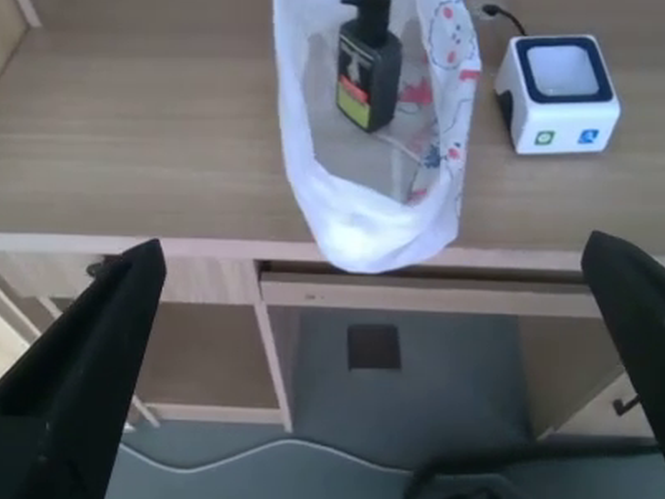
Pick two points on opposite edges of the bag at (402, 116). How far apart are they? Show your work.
Real size ~ 16.6 cm
Edges: (281, 123), (471, 113)
Size in pixels = sqrt((471 - 281)**2 + (123 - 113)**2) = 190 px
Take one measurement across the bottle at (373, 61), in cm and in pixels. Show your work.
Real size ~ 6.2 cm
Edges: (337, 60), (400, 63)
Size in pixels = sqrt((400 - 337)**2 + (63 - 60)**2) = 63 px
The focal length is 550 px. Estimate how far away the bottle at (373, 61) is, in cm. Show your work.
Distance from the camera = focal length * real size / size in pixels = 550 * 6.2 / 63 = 54.1 cm
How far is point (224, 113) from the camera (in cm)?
59.7
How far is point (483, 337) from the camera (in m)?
1.24
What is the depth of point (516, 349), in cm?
122.0
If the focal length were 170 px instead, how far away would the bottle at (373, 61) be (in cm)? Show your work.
Distance from the camera = focal length * real size / size in pixels = 170 * 6.2 / 63 = 16.7 cm
